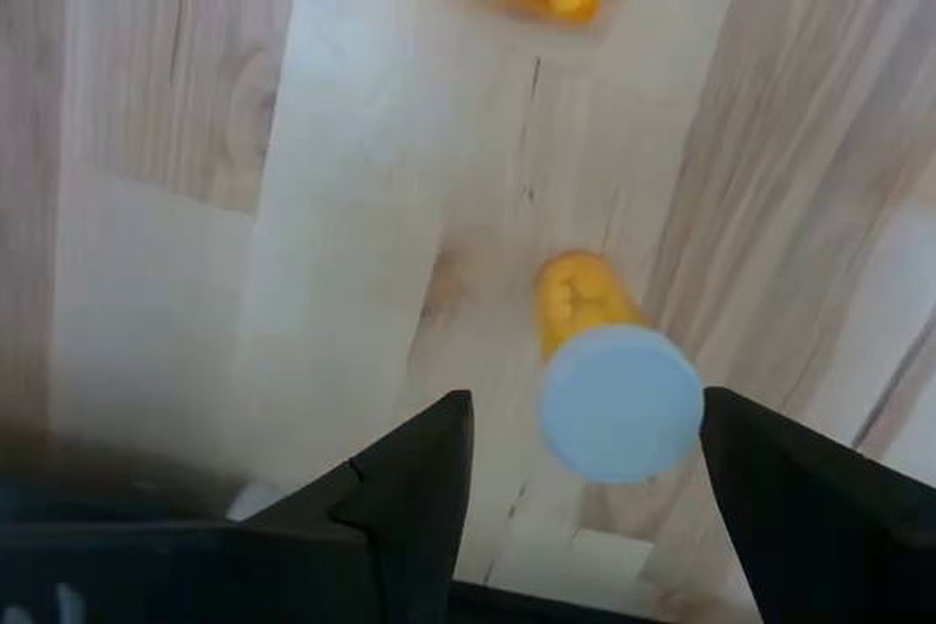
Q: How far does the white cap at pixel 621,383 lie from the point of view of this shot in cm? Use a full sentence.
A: The camera is separated from the white cap at pixel 621,383 by 8.5 cm.
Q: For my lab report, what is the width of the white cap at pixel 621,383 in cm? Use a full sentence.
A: Side to side, the width of the white cap at pixel 621,383 is about 2.5 cm.
